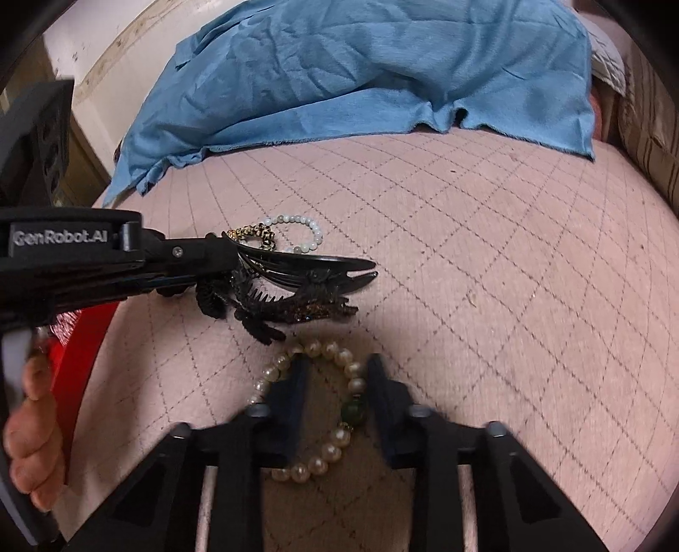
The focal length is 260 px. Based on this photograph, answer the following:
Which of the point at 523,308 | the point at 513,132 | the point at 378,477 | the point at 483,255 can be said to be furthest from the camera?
the point at 513,132

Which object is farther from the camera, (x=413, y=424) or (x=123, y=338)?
(x=123, y=338)

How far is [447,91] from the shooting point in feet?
0.855

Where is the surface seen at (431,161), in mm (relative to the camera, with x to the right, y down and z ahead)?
(93, -127, 216)

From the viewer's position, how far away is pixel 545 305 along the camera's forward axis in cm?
11.6

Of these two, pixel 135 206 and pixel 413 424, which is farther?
pixel 135 206

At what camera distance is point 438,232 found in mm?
165

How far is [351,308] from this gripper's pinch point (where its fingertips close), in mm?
31

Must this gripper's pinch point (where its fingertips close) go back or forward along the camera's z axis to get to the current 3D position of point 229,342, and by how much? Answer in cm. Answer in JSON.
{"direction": "forward", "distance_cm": 2.2}

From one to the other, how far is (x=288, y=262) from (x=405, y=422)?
0.093 metres

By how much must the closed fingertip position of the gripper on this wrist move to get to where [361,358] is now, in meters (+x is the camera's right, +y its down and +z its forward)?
(0.012, -0.004, 0.000)

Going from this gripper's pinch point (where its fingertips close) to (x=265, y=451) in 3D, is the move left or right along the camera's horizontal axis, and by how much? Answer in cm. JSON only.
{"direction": "left", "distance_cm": 2.2}

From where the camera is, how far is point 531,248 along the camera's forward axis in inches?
5.48

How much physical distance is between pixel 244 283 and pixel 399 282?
0.088 meters

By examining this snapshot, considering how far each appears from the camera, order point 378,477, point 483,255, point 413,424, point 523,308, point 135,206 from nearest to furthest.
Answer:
point 413,424 → point 378,477 → point 523,308 → point 483,255 → point 135,206

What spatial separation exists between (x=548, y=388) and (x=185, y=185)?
0.464m

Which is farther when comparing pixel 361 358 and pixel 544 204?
pixel 544 204

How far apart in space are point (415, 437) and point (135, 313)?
0.243 m

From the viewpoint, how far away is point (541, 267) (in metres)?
0.130

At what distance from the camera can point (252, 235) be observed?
0.201m

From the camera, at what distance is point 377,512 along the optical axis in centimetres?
8.3

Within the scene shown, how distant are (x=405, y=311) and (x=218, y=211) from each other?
216mm

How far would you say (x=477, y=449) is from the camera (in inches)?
2.46

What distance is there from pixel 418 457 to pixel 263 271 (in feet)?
0.379

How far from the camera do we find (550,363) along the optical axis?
9.9 centimetres

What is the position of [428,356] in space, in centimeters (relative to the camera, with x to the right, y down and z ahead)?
(4.6, 3.1, 12.1)

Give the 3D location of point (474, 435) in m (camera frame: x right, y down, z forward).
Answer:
(0.046, 0.047, 0.067)
